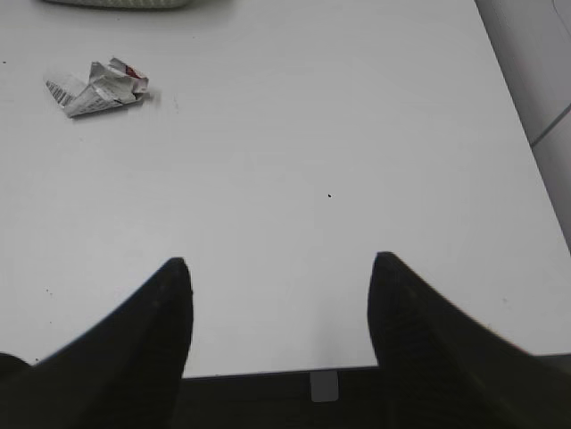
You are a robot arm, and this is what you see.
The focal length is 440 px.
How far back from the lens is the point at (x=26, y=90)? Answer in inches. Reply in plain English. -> The camera sees the point at (x=26, y=90) at a depth of 15.6 in.
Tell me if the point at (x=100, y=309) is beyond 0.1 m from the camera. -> yes
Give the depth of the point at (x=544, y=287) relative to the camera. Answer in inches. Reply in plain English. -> The point at (x=544, y=287) appears at a camera distance of 13.0 in.
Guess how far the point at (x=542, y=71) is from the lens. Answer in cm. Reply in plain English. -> From where the picture was taken, the point at (x=542, y=71) is about 38.8 cm away.
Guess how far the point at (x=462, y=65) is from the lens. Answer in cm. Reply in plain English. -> The point at (x=462, y=65) sits 43.1 cm from the camera.
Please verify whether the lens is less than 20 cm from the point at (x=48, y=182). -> no
